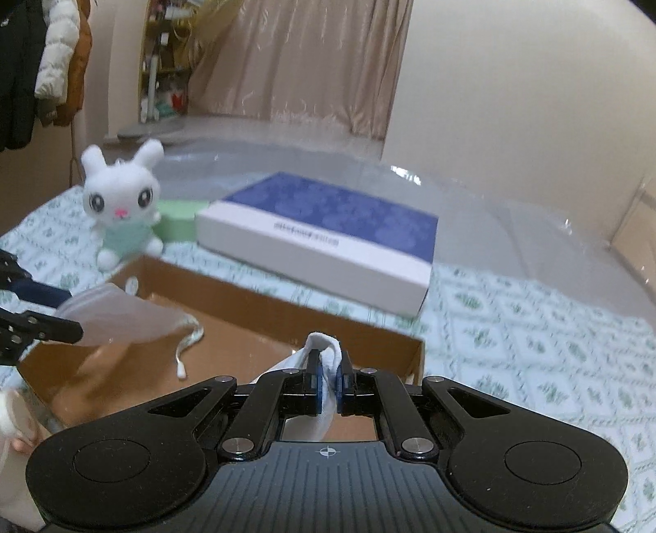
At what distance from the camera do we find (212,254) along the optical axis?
453 mm

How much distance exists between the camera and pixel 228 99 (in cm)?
172.4

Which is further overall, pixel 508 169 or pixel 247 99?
pixel 247 99

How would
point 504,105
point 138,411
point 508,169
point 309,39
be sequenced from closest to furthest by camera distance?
1. point 138,411
2. point 504,105
3. point 508,169
4. point 309,39

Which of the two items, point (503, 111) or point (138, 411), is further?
point (503, 111)

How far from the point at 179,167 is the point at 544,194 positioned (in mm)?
1361

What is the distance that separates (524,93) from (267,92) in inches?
58.82

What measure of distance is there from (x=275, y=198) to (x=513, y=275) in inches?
18.48

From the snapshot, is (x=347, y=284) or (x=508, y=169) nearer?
(x=347, y=284)

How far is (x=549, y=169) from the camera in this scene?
3.140ft

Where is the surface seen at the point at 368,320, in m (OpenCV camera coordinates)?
(0.050, 0.046, 0.374)

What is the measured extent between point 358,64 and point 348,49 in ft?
0.422

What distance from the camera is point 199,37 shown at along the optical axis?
1.134 meters

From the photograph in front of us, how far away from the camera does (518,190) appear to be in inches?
41.08

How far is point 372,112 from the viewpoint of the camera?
159.2cm

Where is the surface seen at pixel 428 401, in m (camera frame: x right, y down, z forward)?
(0.032, 0.038, 0.089)

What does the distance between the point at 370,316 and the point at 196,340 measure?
0.209 meters

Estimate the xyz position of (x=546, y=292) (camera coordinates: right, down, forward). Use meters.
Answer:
(0.423, 0.019, 0.484)

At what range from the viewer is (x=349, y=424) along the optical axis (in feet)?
0.843

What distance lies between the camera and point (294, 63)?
5.011 ft

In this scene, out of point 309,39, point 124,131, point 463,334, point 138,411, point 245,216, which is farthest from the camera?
point 309,39

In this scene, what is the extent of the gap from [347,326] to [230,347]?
0.416 feet

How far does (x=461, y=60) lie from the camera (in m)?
0.825
